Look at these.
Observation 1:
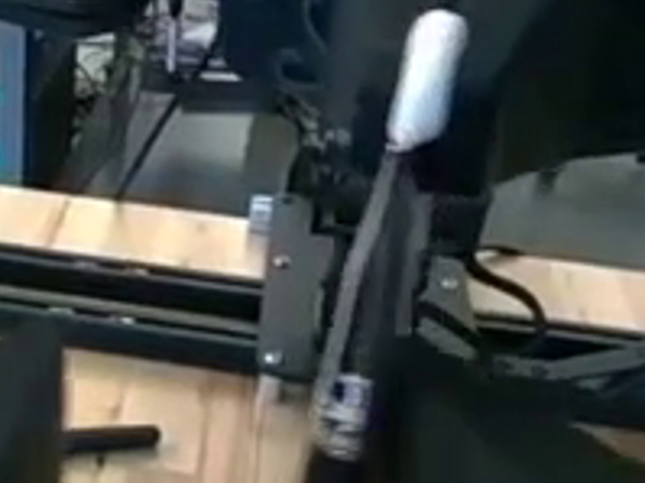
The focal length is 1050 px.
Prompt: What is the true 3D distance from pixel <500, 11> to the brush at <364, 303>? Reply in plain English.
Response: They're about 2.9 cm apart.

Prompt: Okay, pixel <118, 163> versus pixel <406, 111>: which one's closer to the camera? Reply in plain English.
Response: Pixel <406, 111>, by the look of it.

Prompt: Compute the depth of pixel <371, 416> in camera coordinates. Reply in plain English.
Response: The depth is 10.2 cm.

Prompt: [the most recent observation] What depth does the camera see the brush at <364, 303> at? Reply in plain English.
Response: About 10.1 cm.

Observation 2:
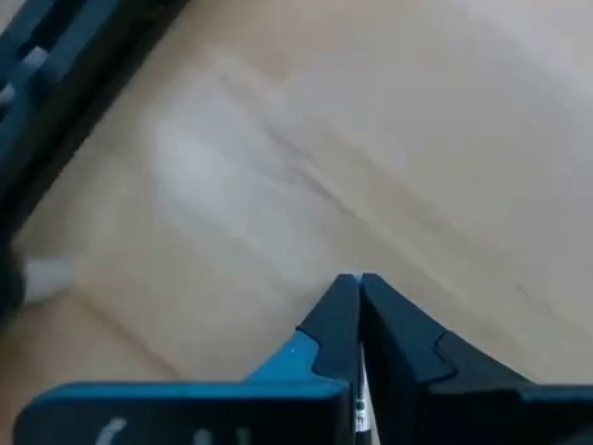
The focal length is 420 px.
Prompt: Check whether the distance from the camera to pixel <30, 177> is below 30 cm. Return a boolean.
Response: True

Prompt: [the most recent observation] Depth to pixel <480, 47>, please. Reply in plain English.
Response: Roughly 9.9 cm from the viewpoint.

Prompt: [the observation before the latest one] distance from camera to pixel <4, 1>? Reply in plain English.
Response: Looks like 17.4 cm.

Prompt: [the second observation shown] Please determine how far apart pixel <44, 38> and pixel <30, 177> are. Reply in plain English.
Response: About 3.5 cm, straight-line.

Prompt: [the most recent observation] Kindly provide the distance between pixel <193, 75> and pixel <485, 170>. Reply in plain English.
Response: Close to 7.8 cm.

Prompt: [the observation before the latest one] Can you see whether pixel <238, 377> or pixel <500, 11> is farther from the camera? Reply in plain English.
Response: Pixel <238, 377> is farther.

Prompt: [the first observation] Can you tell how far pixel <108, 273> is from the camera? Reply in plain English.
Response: 64.5 cm from the camera.

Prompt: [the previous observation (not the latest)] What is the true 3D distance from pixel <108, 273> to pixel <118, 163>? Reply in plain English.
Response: My estimate is 156.4 cm.

